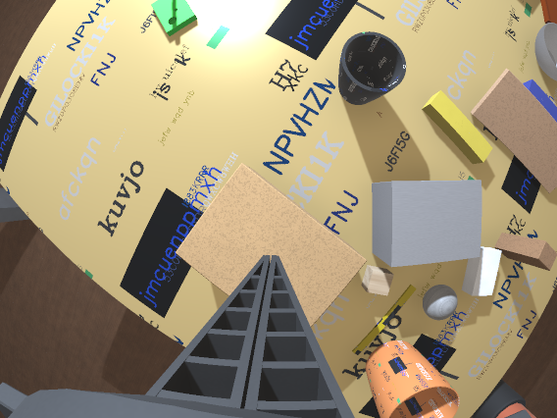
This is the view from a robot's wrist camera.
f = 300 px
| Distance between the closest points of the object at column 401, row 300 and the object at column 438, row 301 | 1.2 cm |
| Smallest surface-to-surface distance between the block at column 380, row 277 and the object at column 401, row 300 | 2.7 cm |
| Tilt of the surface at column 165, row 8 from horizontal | 0° |
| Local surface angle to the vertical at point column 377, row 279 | 89° |
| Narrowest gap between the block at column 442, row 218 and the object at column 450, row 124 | 4.1 cm |
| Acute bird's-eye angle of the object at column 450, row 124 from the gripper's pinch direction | 42° |
